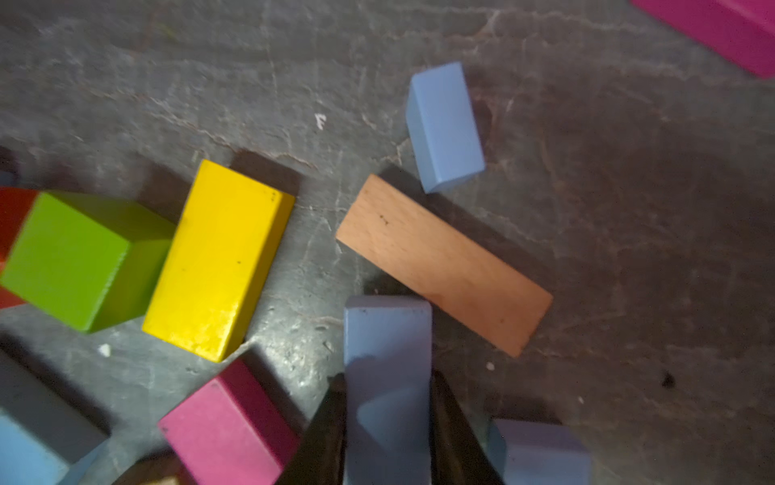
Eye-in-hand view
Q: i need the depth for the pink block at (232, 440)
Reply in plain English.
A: In camera coordinates, the pink block at (232, 440) has a depth of 3.7 inches.
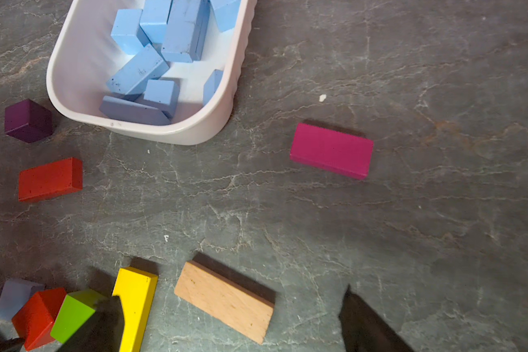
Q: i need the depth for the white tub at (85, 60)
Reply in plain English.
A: In camera coordinates, the white tub at (85, 60) has a depth of 10.4 inches.
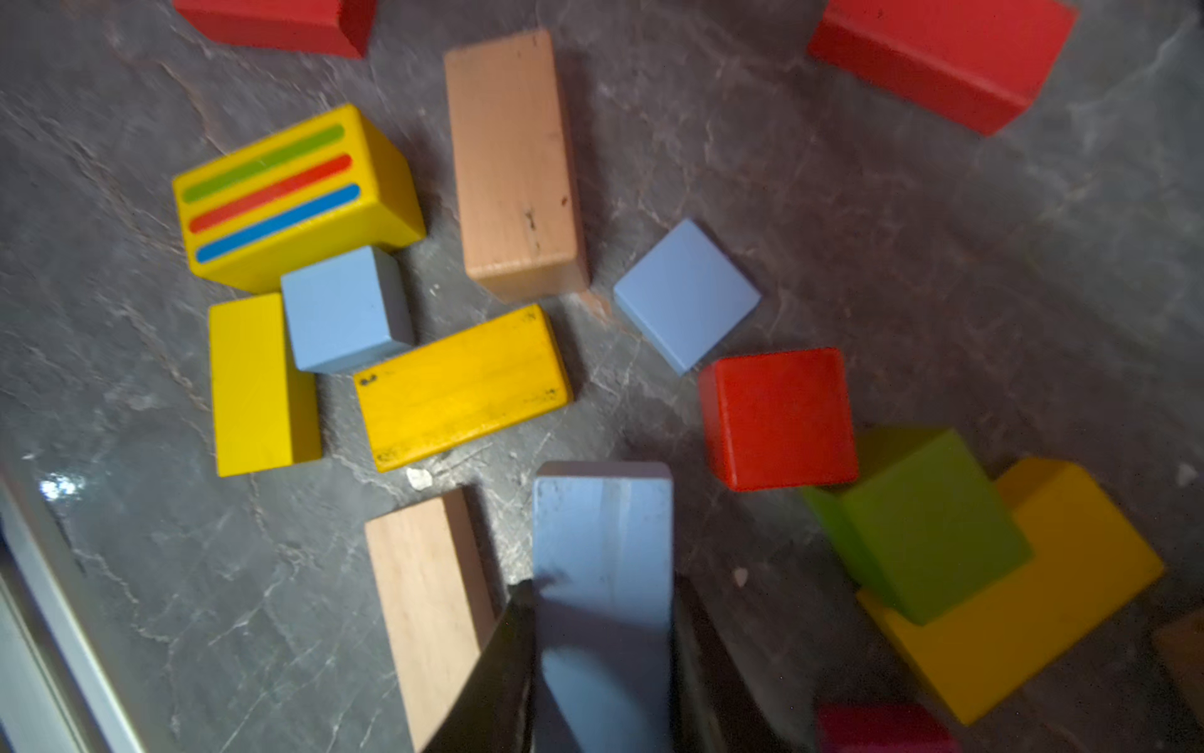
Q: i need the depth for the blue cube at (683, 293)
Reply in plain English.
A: In camera coordinates, the blue cube at (683, 293) has a depth of 4.6 inches.
